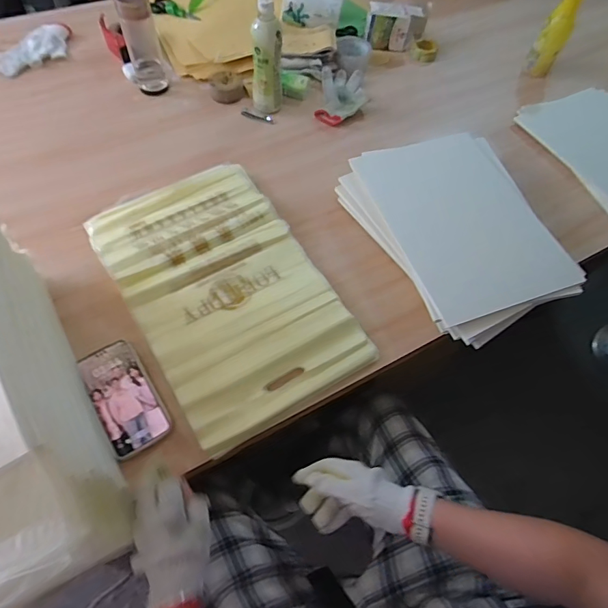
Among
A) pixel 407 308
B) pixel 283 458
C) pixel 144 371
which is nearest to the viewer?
pixel 144 371

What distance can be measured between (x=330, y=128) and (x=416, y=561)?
0.81 m

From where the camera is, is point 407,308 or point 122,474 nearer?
point 122,474

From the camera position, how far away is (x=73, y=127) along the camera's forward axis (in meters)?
0.92

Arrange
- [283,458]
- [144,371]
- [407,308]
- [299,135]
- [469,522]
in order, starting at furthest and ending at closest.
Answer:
[283,458] → [299,135] → [407,308] → [144,371] → [469,522]

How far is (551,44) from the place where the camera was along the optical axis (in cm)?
95.7

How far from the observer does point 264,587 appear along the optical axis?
54.5 cm

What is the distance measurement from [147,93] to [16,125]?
27.9 cm

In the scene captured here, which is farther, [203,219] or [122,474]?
[203,219]

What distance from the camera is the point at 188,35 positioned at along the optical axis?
1.01 meters

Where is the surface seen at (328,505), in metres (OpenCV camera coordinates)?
(0.031, 0.257, 0.547)

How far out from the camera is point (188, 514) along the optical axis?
0.47 m

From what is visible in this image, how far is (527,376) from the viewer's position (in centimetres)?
163.0

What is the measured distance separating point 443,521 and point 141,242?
0.60 metres

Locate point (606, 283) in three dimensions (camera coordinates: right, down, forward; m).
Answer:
(1.110, -0.076, 1.571)

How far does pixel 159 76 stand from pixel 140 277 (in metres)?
0.51

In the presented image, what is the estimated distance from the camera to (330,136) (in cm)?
88.8

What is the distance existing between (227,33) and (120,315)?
2.389 ft

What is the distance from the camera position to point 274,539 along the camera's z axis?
61.2 cm

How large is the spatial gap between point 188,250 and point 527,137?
0.78 meters

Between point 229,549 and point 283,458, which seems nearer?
point 229,549

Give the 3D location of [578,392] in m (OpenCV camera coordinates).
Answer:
(1.041, 0.336, 1.628)

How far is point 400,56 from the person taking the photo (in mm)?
1055
